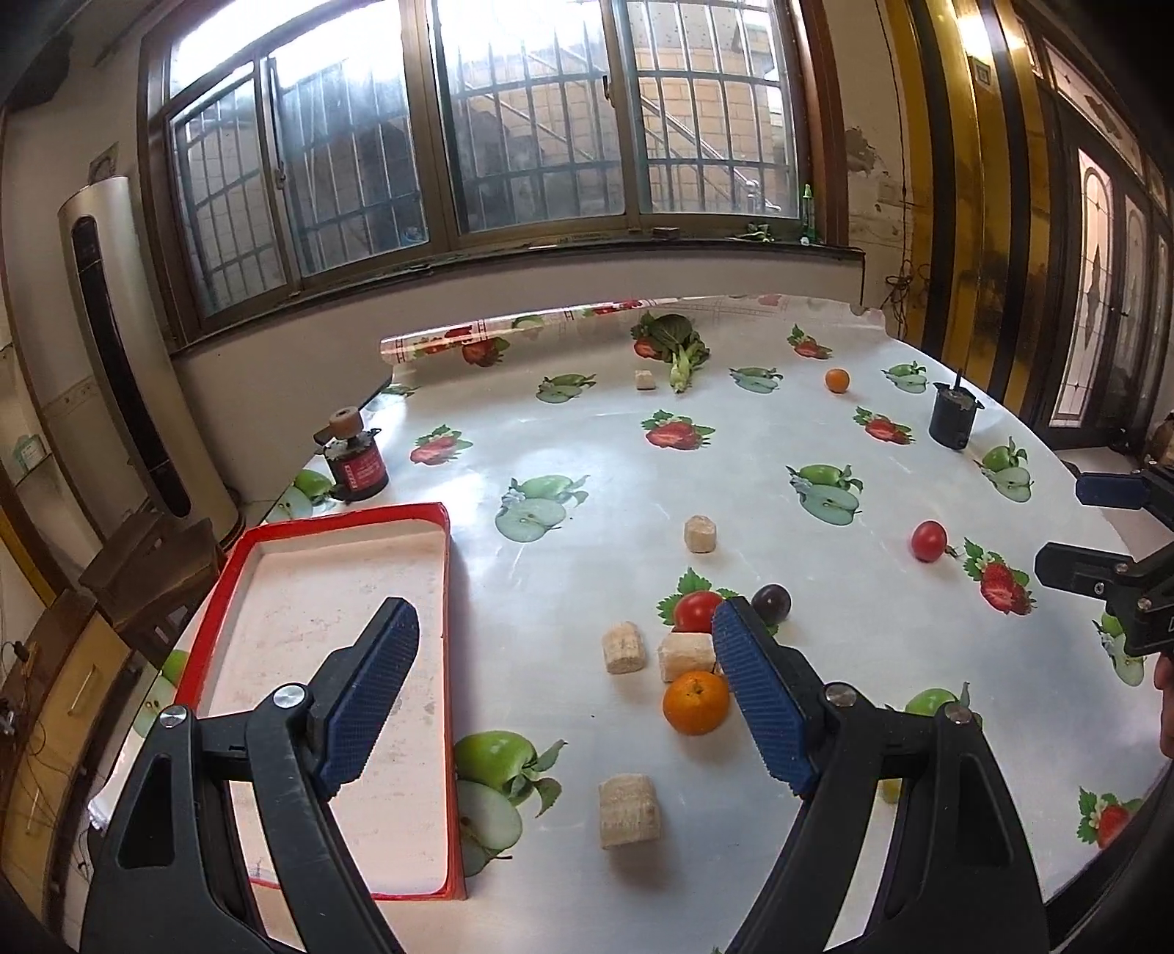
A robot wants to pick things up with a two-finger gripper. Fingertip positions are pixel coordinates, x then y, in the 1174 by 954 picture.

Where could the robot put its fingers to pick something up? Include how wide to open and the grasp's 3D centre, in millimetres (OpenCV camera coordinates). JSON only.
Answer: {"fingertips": [[671, 536], [726, 542]], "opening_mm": 44, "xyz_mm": [104, 45, 336]}

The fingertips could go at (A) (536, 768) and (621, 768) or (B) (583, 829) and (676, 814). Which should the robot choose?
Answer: B

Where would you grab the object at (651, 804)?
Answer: [[580, 819], [679, 810]]

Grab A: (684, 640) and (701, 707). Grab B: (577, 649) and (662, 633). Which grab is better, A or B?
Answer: B

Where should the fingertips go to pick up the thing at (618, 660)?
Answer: [[573, 674], [661, 629]]

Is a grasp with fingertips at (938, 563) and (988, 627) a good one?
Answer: No

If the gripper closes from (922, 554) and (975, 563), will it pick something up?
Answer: No

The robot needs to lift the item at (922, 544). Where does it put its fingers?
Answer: [[897, 542], [954, 555]]

